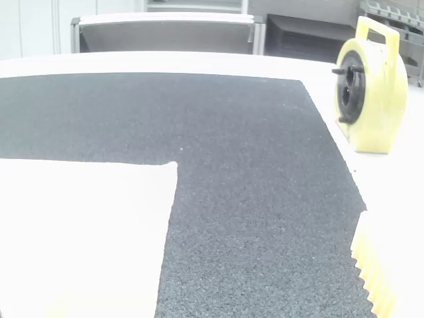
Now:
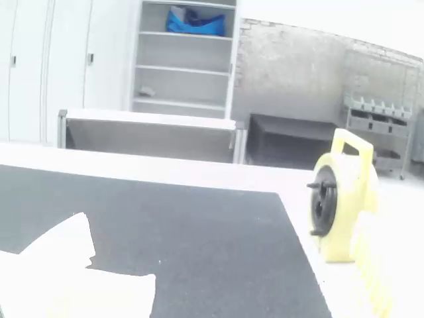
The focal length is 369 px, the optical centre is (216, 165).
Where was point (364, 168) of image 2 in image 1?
[392, 53]
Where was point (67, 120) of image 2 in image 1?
[80, 27]
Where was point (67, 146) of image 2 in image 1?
[81, 52]
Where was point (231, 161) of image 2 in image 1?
[251, 53]
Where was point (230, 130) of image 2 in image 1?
[249, 23]
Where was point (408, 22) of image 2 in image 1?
out of view
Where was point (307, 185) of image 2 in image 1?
[333, 71]
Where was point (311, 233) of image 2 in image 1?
[339, 120]
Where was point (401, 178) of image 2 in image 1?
[419, 85]
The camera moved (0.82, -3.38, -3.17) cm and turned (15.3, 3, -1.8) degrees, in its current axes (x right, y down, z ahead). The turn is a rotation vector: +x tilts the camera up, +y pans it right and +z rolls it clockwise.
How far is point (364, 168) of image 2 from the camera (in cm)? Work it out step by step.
In image 1: (392, 53)
Lens distortion: too large to triangulate
Depth by eye ≈ 57.2 cm
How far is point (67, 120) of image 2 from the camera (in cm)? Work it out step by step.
In image 1: (80, 27)
Lens distortion: too large to triangulate
Depth by eye ≈ 143.4 cm
